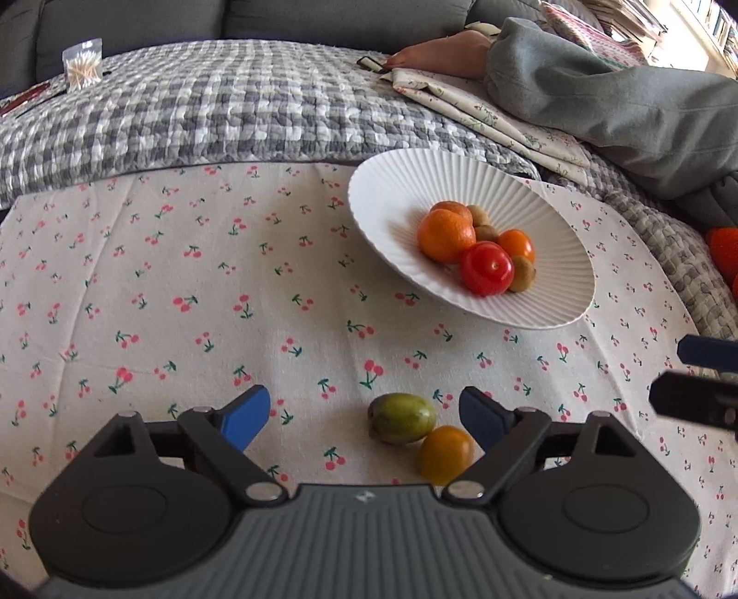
nearest to cam (the spot at 510,429|the spot at 219,387): the spot at 510,429
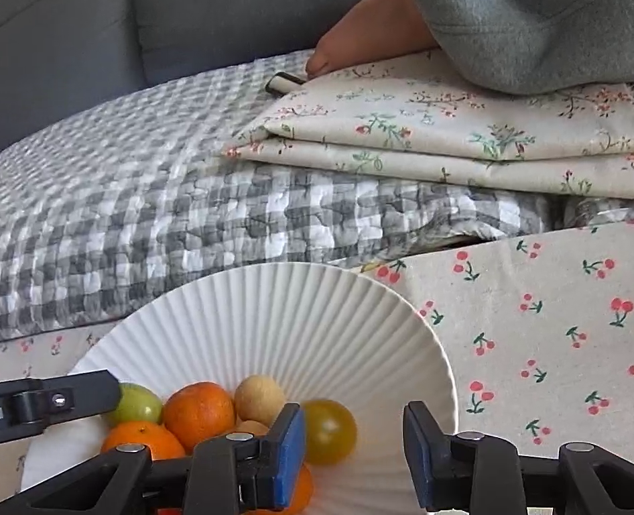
nearest to cam (the spot at 561,397|the spot at 612,178): the spot at 561,397
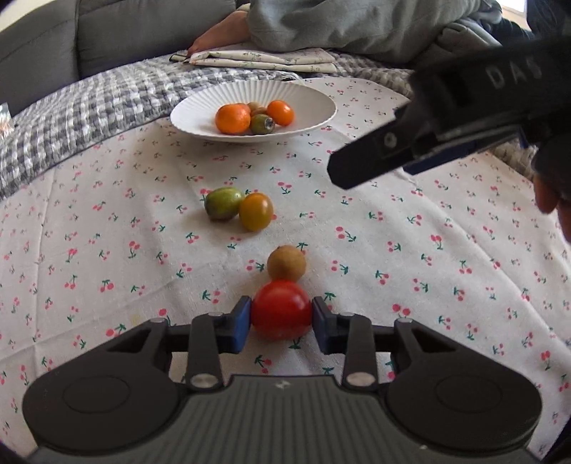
nearest to cam (the spot at 156,64|the spot at 303,314): the spot at 303,314
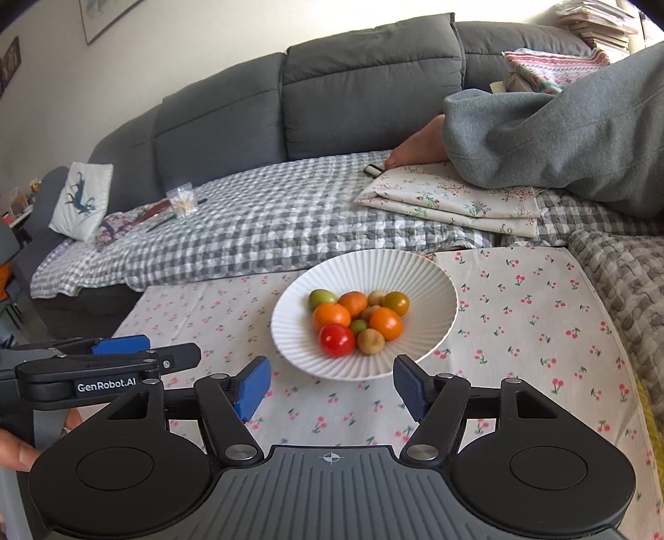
nearest to cam (the spot at 158,208|the spot at 206,520): the spot at 206,520
